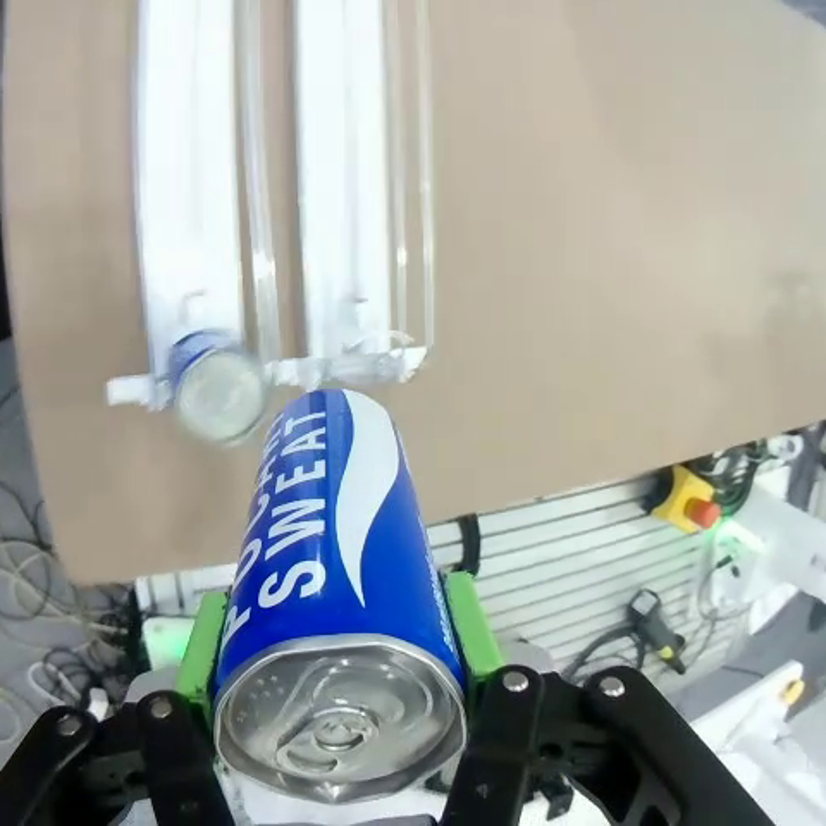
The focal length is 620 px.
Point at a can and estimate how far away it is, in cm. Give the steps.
Pixel: (219, 386)
Edges: (172, 386), (265, 386)
Apparent span = 265 - 172 = 93 px
Actual span: about 4.9 cm
Depth = focal length * actual span / apparent span = 620 * 4.9 / 93 = 32.7 cm
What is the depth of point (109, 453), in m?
0.45
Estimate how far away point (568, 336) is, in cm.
54.0
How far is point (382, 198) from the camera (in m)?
0.45
